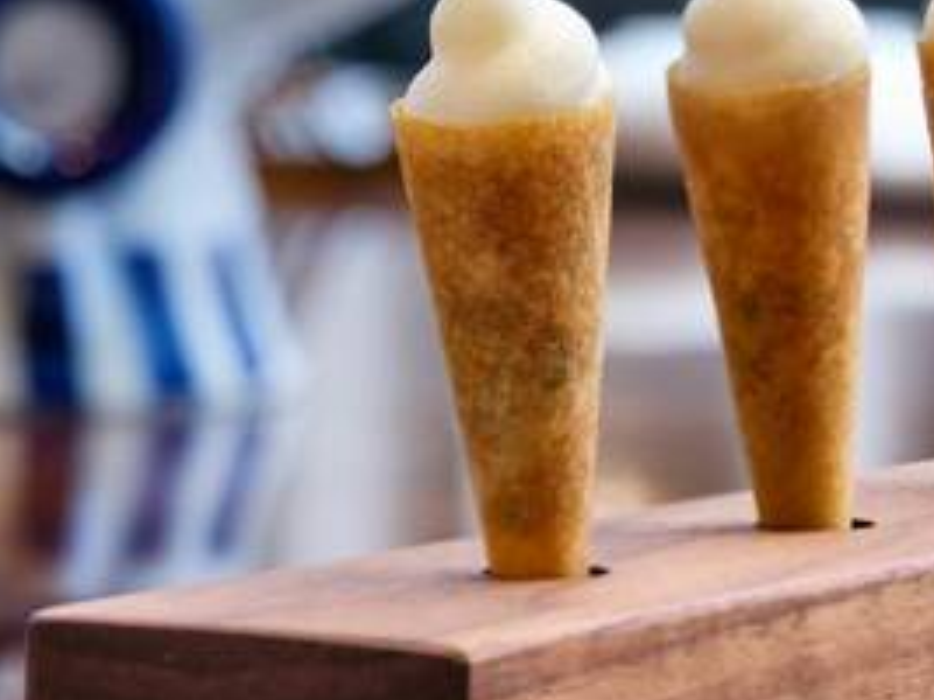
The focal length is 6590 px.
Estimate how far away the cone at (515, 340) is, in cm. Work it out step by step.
Edges: (503, 121), (533, 582)
Actual size ≈ 5.0 cm
Size in the image = sqrt((533 - 503)^2 + (582 - 121)^2) = 462 px
Distance = focal length * actual size / size in the image = 6590 * 5.0 / 462 = 71.3 cm
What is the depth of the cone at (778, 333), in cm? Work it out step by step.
Edges: (769, 86), (769, 531)
Actual size ≈ 5.0 cm
Size in the image = 531 - 86 = 445 px
Distance = focal length * actual size / size in the image = 6590 * 5.0 / 445 = 74.0 cm
